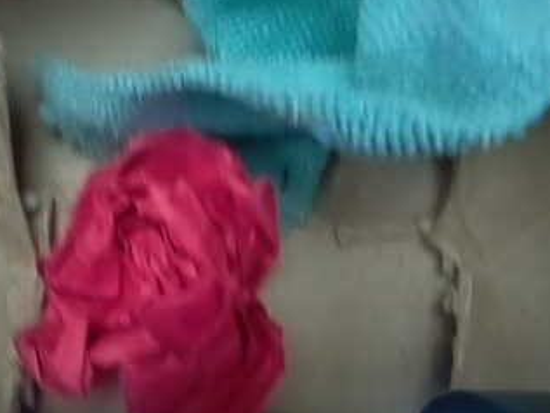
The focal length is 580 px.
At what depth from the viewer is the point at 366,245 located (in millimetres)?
145

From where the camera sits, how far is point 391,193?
0.146m

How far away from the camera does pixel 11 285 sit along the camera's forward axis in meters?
0.134

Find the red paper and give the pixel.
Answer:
(158, 283)

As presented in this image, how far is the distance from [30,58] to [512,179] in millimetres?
124

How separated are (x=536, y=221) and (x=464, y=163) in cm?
2.3

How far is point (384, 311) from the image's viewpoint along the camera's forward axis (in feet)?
0.472

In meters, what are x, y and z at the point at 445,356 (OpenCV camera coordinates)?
(0.041, 0.036, 0.144)

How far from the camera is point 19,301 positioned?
13.4 cm

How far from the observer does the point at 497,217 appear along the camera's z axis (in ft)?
0.484

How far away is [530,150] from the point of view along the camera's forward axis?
0.150m

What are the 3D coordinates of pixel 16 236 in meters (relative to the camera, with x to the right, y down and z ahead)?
(-0.063, 0.007, 0.134)

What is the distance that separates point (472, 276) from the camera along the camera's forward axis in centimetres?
14.6
